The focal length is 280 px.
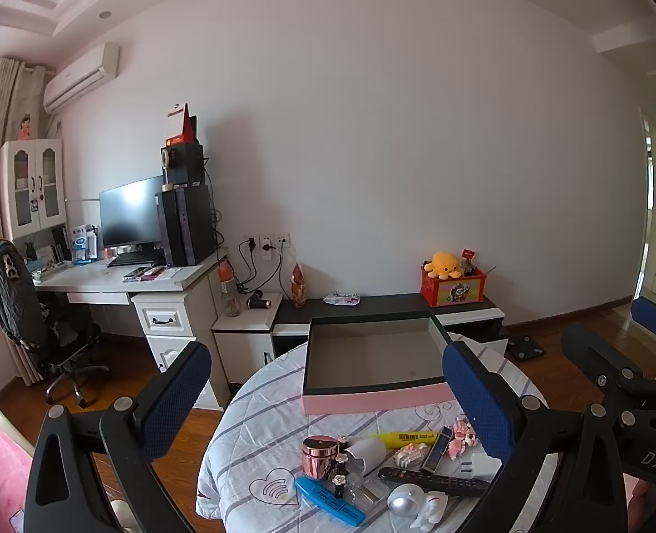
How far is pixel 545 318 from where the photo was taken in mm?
1677

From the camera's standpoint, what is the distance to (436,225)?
1485 mm

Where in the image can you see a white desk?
[118,276]

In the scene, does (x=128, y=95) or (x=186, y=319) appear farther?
(x=128, y=95)

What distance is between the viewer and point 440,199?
1.44 metres

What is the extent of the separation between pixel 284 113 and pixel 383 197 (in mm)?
703

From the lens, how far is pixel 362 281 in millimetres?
1580

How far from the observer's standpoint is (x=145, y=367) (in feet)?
5.00

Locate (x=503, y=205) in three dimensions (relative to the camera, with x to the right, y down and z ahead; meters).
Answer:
(1.073, -0.366, 1.442)

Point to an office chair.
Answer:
(36,318)

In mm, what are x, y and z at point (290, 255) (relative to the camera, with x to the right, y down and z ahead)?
(-208, -61, 1536)

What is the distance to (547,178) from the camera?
137.6 centimetres

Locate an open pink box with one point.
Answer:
(376, 397)

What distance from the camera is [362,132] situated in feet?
4.42

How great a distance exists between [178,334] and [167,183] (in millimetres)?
705

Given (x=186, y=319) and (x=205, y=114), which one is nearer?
(x=186, y=319)

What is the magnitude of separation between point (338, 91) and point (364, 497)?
1.60 meters

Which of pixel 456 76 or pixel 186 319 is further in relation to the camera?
pixel 456 76

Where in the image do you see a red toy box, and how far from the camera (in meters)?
(451,288), 1.361 meters

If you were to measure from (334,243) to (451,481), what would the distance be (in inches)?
52.47

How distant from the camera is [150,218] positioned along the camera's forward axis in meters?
1.31

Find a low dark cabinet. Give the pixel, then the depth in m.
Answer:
(376,306), 1.460 m

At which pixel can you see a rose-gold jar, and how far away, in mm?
(319,456), 292 mm
